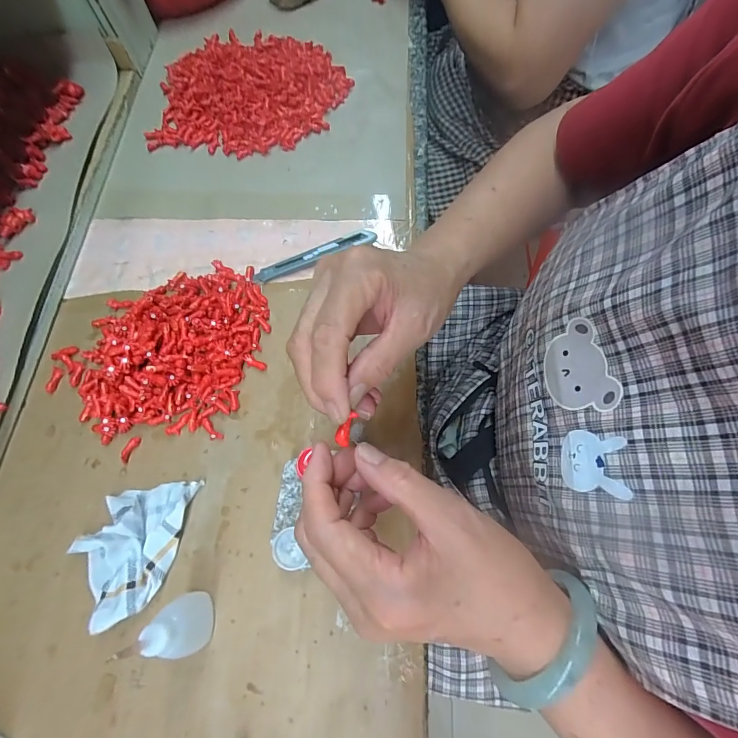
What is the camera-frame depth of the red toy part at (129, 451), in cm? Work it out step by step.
Opposite edges: (139, 436), (122, 463)
True size parallel to the image plane: about 2.6 cm
Size in the image = sqrt((139 - 122)^2 + (463 - 436)^2) = 32 px
Focal length: about 390 px
Distance from the camera = focal length * true size / size in the image = 390 * 2.6 / 32 = 31.7 cm
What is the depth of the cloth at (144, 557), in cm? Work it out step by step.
Opposite edges: (203, 480), (90, 635)
True size parallel to the image plane: about 14.2 cm
Size in the image = sqrt((203 - 90)^2 + (635 - 480)^2) = 192 px
Distance from the camera = focal length * true size / size in the image = 390 * 14.2 / 192 = 28.8 cm
